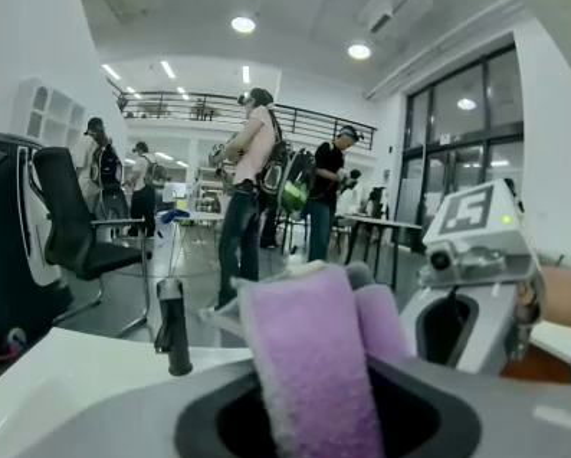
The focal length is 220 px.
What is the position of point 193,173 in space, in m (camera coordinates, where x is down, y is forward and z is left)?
(-1.480, 5.641, 2.461)

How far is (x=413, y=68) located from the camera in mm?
4129

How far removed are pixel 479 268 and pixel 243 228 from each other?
137.4cm

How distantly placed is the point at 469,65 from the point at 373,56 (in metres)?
2.675

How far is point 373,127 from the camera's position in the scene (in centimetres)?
621.7

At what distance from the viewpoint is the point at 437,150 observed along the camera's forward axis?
410.3 cm

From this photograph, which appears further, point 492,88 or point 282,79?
point 282,79

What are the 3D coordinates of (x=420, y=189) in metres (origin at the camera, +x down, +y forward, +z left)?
(-1.016, 4.644, -3.248)

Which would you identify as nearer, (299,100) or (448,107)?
(448,107)

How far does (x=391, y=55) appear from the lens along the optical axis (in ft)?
15.143

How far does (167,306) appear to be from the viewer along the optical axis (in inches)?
12.60

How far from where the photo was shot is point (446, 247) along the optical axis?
0.512ft

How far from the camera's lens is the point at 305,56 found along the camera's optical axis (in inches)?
208.75

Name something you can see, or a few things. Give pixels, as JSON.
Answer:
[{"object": "cloth", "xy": [314, 412]}, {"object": "black chair", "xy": [78, 248]}]

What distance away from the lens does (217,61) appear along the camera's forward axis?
5355 mm

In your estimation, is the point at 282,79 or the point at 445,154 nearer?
the point at 445,154

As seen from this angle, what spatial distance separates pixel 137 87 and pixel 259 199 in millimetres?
7601

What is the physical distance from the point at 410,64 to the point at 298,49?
303.0 centimetres
